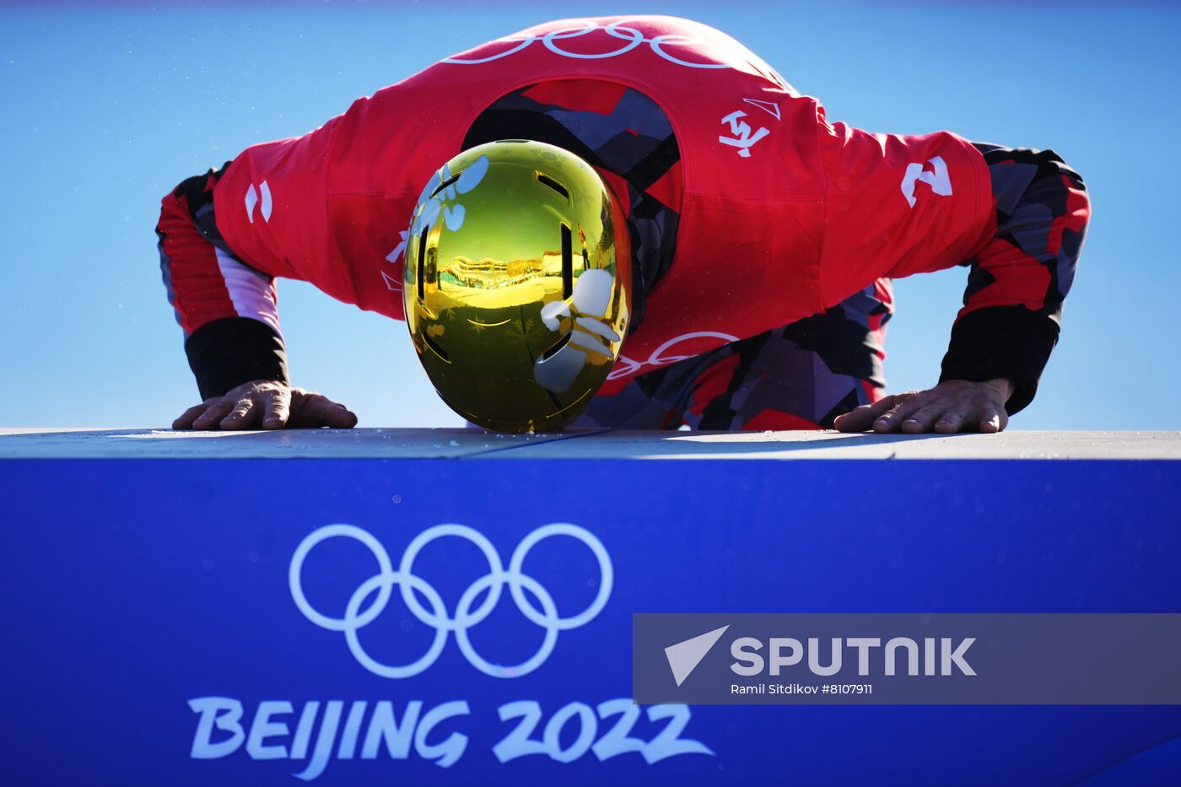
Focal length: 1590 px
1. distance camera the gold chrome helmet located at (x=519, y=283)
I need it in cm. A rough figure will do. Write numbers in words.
one hundred forty-eight centimetres
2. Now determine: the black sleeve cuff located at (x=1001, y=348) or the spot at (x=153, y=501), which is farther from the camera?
the black sleeve cuff located at (x=1001, y=348)
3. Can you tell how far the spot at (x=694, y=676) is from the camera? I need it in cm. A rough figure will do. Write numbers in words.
one hundred twenty-two centimetres
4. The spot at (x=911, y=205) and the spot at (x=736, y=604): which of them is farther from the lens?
the spot at (x=911, y=205)
